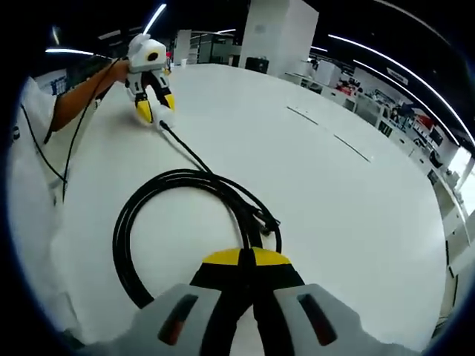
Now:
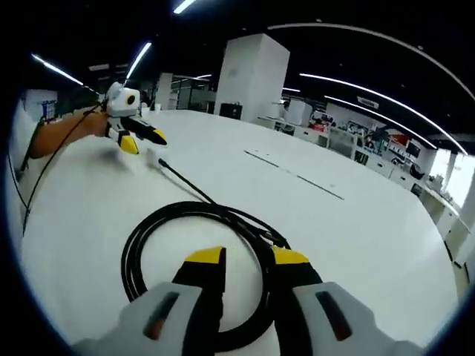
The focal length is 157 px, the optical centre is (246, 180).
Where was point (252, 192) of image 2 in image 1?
[301, 143]
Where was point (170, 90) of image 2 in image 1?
[189, 46]
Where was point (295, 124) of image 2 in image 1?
[323, 83]
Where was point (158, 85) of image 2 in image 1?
[176, 42]
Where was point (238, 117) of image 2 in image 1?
[264, 71]
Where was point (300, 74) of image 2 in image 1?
[328, 35]
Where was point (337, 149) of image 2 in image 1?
[362, 115]
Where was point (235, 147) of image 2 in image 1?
[276, 103]
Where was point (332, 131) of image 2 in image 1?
[360, 97]
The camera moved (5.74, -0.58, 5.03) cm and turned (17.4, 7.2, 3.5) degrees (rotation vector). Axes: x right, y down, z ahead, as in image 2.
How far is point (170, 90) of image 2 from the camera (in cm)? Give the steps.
Same point in image 1: (189, 46)
Lens distortion: too large to triangulate
Depth ≈ 544.8 cm
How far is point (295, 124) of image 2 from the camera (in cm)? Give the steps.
Same point in image 1: (323, 83)
Lens distortion: too large to triangulate
Depth ≈ 229.1 cm
